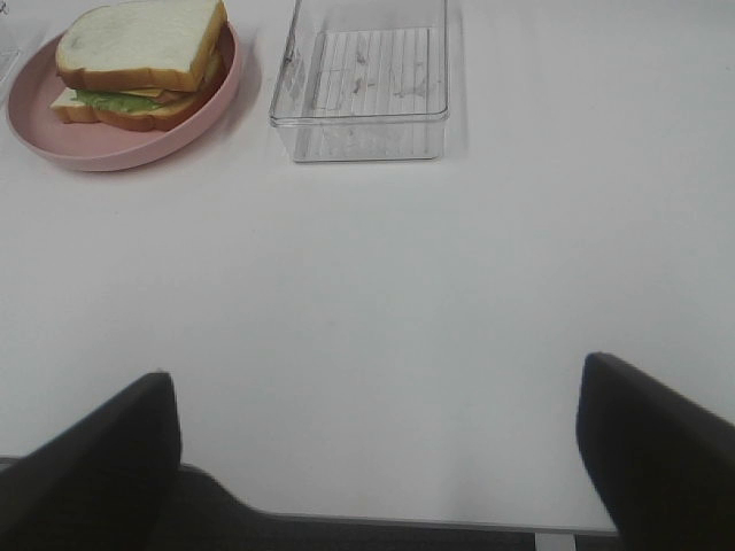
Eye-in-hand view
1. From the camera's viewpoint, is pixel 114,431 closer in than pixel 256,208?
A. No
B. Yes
B.
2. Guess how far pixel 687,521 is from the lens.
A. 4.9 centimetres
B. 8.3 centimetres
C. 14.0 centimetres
B.
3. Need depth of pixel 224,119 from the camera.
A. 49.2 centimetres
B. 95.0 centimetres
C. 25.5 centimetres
A.
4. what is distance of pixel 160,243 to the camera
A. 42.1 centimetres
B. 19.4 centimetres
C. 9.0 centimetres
A.
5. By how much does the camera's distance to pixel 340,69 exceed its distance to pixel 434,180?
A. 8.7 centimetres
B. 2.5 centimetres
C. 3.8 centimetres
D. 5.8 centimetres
A.
